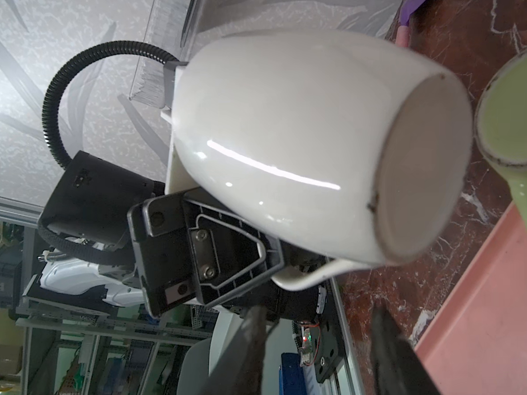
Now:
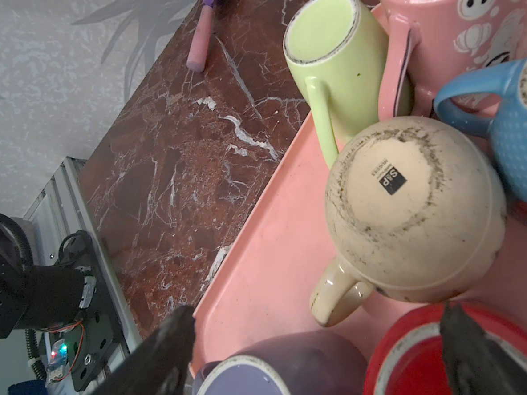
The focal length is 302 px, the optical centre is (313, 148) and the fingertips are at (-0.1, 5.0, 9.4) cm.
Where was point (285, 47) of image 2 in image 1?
[478, 133]
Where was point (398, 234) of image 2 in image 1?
out of view
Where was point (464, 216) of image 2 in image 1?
out of view
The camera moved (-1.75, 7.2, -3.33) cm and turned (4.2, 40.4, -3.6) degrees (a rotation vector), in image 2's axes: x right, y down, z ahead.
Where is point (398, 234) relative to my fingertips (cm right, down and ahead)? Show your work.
In image 1: out of view, so can't triangulate
Depth by eye ≈ 14.2 cm
Right of the camera ≈ 4.0 cm
Down from the camera ≈ 3.8 cm
From the fingertips = (right, down, depth) - fingertips = (4.0, 3.8, 14.2) - (-0.1, 5.0, 9.4) = (4.1, -1.2, 4.8) cm
Between the fingers? no
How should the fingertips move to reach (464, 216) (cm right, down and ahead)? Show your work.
In image 1: out of view, so can't triangulate
Depth by eye ≈ 13.8 cm
Right of the camera ≈ 6.9 cm
Down from the camera ≈ 2.9 cm
From the fingertips = (right, down, depth) - fingertips = (6.9, 2.9, 13.8) - (-0.1, 5.0, 9.4) = (7.0, -2.1, 4.4) cm
Between the fingers? no
